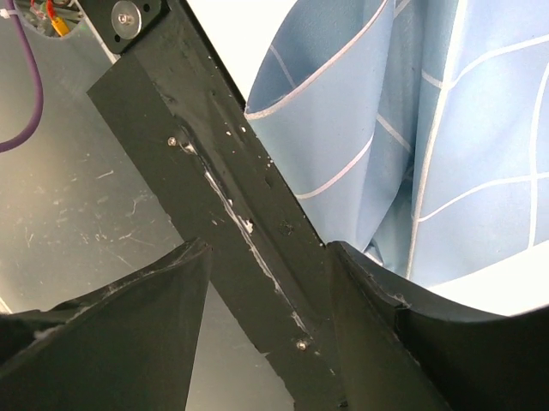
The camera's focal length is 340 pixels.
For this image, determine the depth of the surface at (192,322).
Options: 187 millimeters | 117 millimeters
117 millimeters

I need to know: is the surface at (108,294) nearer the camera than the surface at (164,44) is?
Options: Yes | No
Yes

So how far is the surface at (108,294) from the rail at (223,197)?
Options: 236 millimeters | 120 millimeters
236 millimeters

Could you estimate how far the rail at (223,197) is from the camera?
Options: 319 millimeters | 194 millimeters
319 millimeters

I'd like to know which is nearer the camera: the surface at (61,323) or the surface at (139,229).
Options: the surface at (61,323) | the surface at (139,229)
the surface at (61,323)

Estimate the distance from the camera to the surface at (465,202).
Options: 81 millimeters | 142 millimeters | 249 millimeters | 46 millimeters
249 millimeters

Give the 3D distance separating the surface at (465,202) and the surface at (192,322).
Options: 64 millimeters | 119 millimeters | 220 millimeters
220 millimeters

